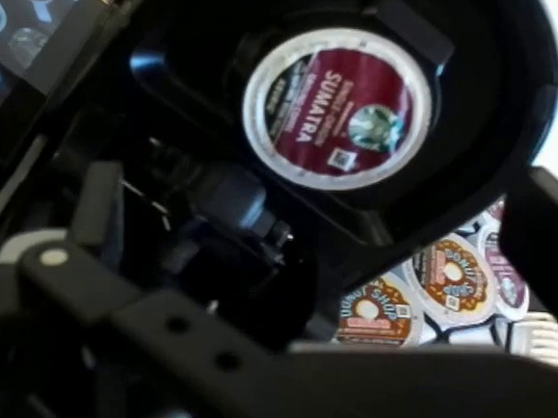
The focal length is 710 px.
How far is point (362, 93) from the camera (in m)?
0.190
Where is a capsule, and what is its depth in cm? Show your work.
Position in the image: (338, 110)
Edges: (241, 109), (433, 109)
Size in pixels = 433 - 241 = 192 px
Physical size ≈ 5.1 cm
Distance = focal length · physical size / size in pixels = 710 · 5.1 / 192 = 18.9 cm
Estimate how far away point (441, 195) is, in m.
0.216
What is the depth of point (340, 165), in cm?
20.2
